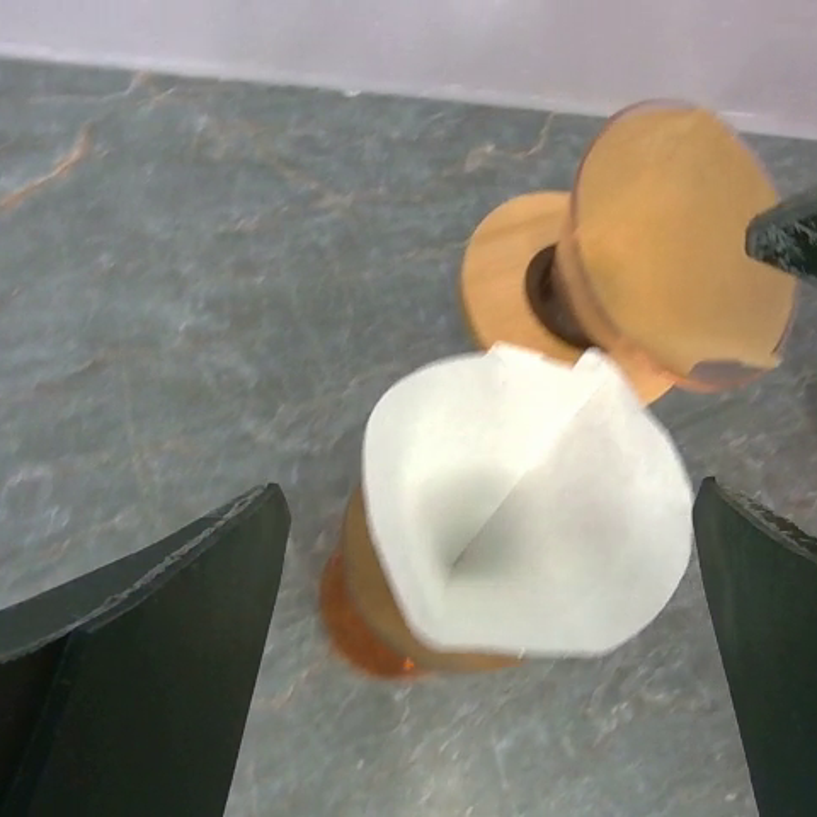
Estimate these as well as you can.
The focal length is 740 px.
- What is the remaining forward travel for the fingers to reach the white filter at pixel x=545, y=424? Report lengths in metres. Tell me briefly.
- Estimated 0.067 meters.
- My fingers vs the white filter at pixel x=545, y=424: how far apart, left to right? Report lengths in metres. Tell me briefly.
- 0.017 meters right or so.
